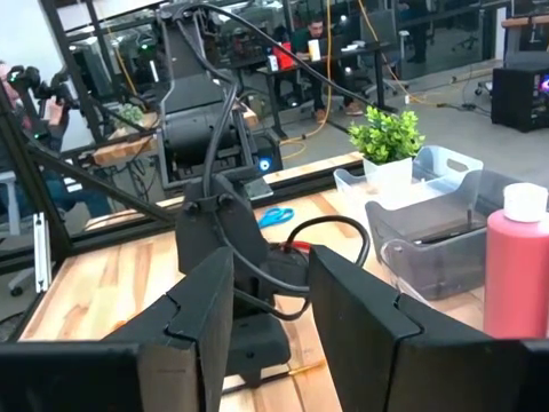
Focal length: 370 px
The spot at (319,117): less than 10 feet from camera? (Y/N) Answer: N
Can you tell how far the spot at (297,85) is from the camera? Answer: 14.8 feet
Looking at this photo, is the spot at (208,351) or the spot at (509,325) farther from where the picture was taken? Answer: the spot at (509,325)
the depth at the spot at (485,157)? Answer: 9.5 feet
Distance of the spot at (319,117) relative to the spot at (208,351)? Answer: 15.3 feet
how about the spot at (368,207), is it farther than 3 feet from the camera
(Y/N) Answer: N
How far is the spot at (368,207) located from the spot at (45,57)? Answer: 12.3 feet
